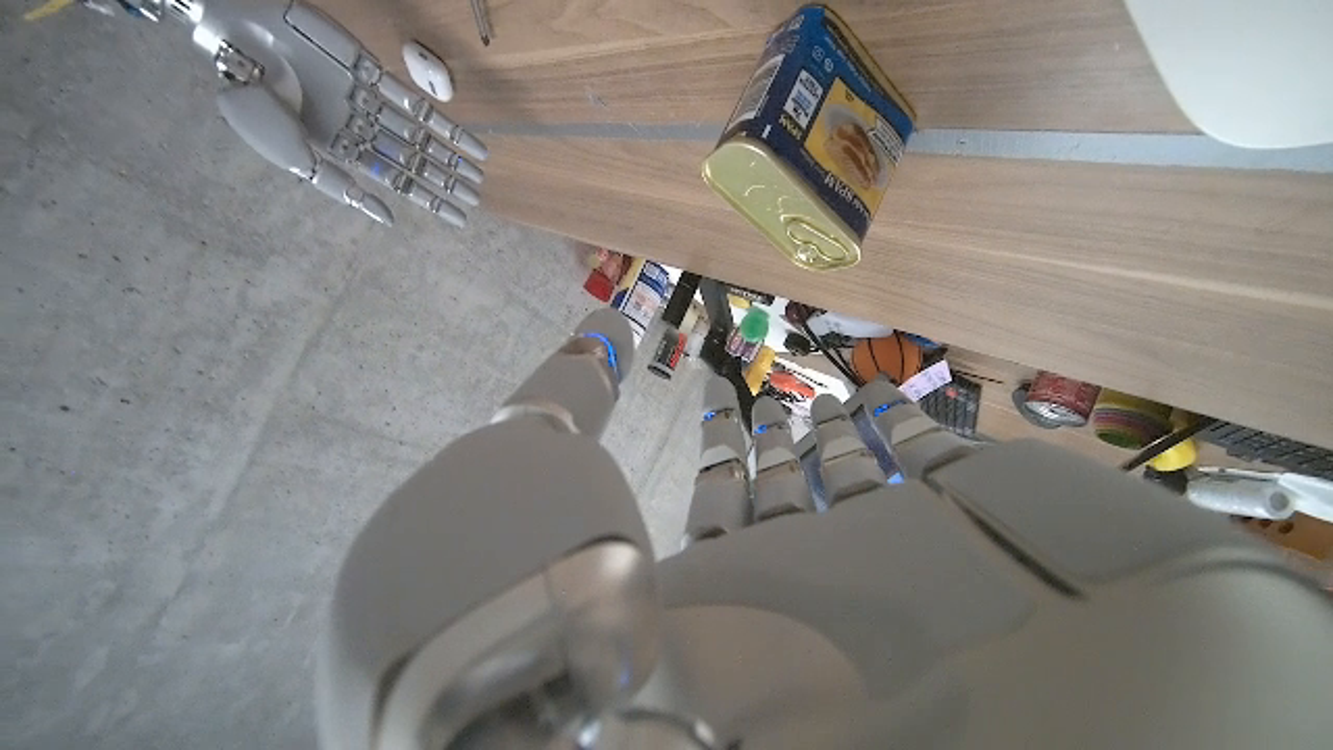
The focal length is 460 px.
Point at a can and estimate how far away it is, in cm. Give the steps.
Position in the image: (802, 159)
Opposite edges: (739, 98), (887, 175)
Size in pixels = sqrt((887 - 739)^2 + (175 - 98)^2) = 167 px
True size: about 9.2 cm
Depth = focal length * true size / size in pixels = 460 * 9.2 / 167 = 25.3 cm
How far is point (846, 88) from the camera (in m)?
0.243
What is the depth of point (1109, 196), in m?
0.249
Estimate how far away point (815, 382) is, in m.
1.541
